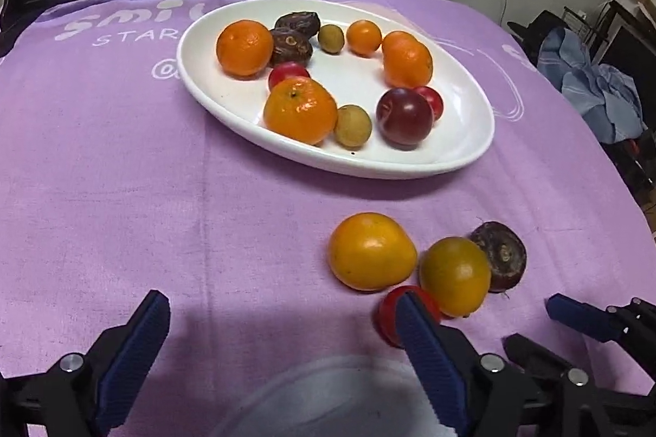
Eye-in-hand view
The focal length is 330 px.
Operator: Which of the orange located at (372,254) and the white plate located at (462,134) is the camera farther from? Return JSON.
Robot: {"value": "white plate"}
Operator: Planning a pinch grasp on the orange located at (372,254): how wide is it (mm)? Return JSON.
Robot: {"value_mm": 37}
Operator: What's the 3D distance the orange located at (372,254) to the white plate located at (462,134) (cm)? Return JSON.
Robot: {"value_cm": 15.5}
